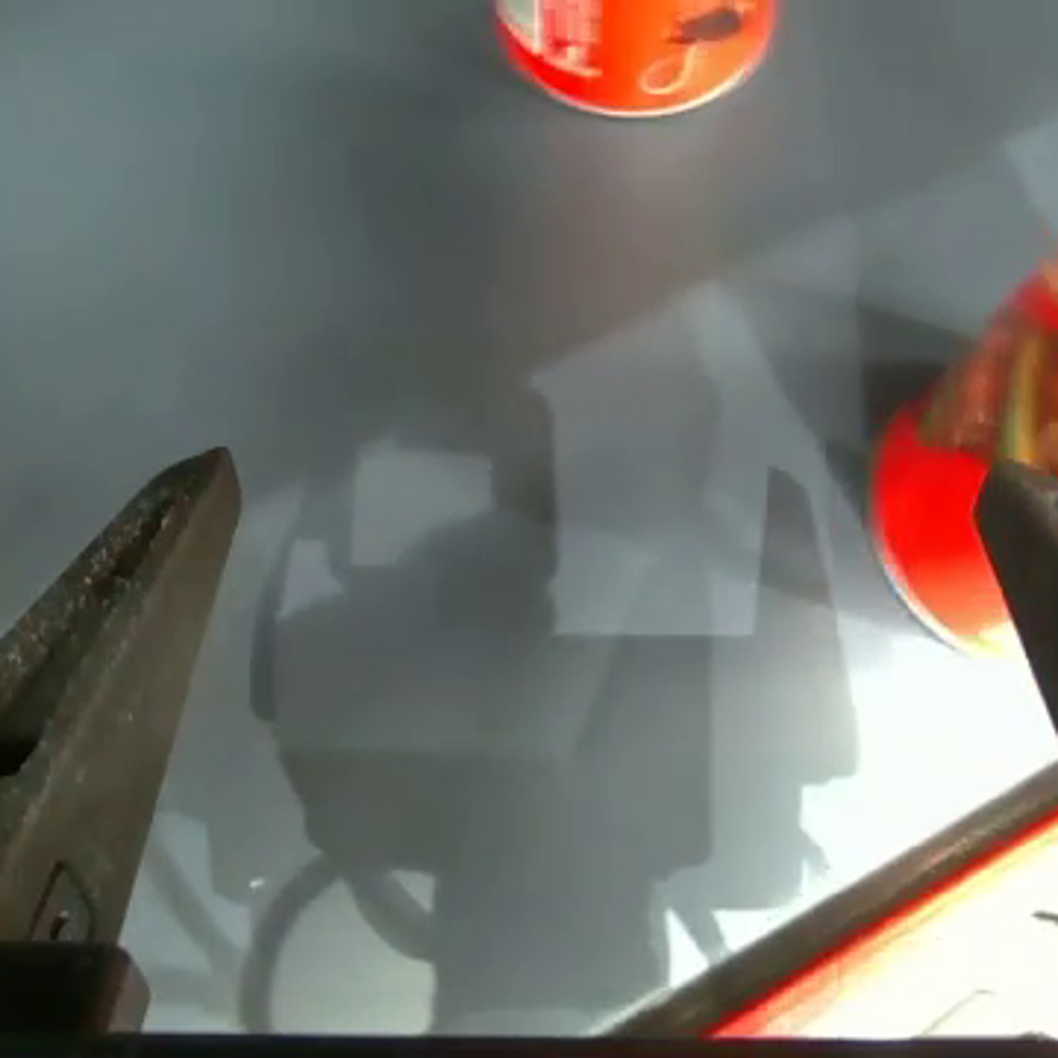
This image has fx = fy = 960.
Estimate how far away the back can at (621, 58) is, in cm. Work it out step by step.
Physical size ≈ 5.6 cm
Edge pixels: (512, 58), (759, 58)
Apparent size = 759 - 512 = 247 px
Depth = focal length · physical size / apparent size = 960 · 5.6 / 247 = 21.8 cm
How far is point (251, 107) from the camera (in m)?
0.224
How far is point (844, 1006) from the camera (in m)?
0.167
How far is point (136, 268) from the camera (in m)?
0.213
